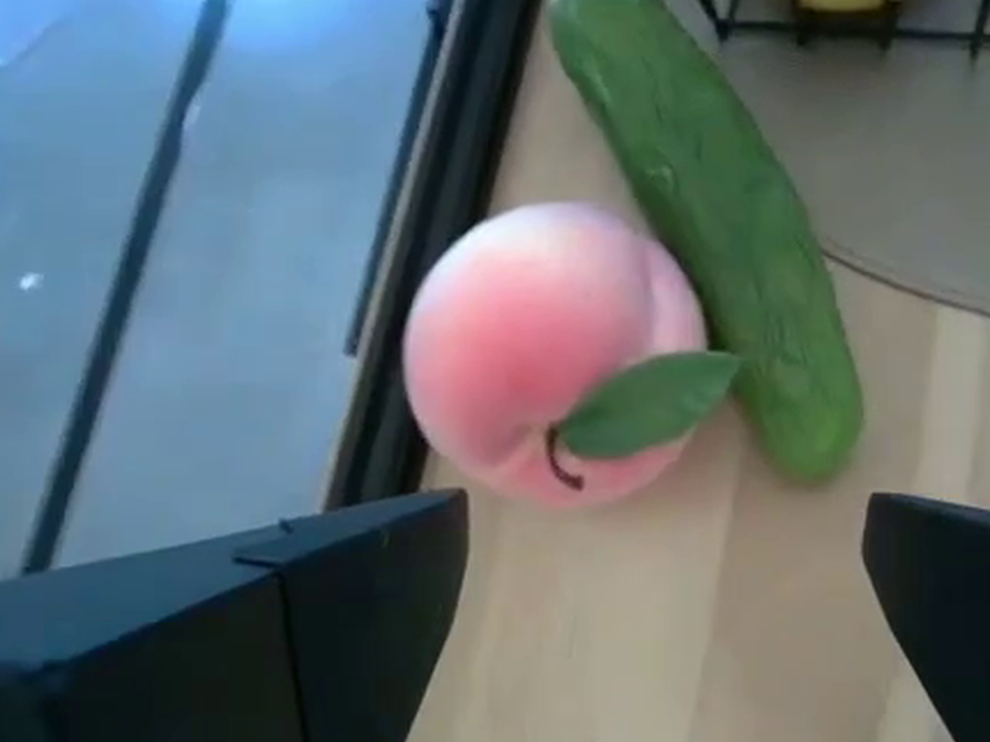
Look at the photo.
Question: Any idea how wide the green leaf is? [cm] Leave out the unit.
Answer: 1.8

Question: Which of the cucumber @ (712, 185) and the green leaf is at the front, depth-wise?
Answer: green leaf

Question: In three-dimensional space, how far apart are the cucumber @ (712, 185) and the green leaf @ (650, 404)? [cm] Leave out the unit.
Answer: 7.4

